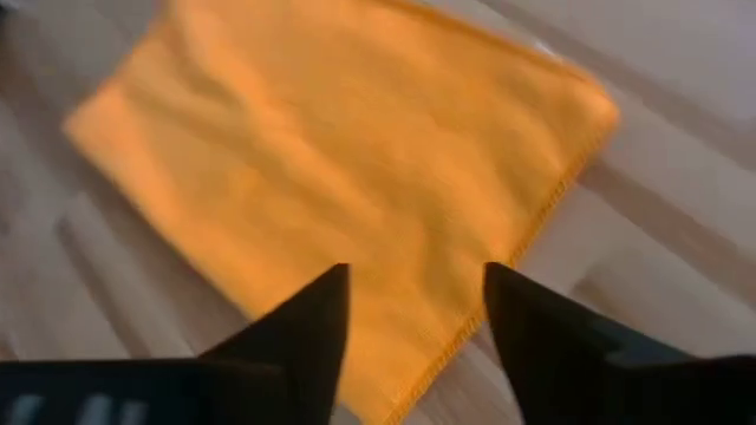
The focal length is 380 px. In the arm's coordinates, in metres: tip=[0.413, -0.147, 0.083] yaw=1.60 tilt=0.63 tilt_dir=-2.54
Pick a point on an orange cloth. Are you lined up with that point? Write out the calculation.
Orange cloth: pixel (319, 133)
Spot straight below the gripper: (470, 276)
Offset right in the picture ≈ -0.084 m
Offset up in the picture ≈ 0.081 m
Picture right, in the arm's axes = (cos(yaw), sin(yaw)) = (cos(1.60), sin(1.60)) = (-0.029, 1.000)
Picture up, in the arm's axes = (-sin(yaw), cos(yaw)) = (-1.000, -0.029)
Move = offset right × picture right + offset up × picture up = -0.084 × (-0.029, 1.000) + 0.081 × (-1.000, -0.029) = (-0.079, -0.086) m
Target = tip + move = (0.413, -0.147) + (-0.079, -0.086) = (0.334, -0.233) m
Distance to move = √((-0.079)² + (-0.086)²) = 0.117 m
Lined up (within 0.02 m)? 0.117 ≥ 0.02, so no
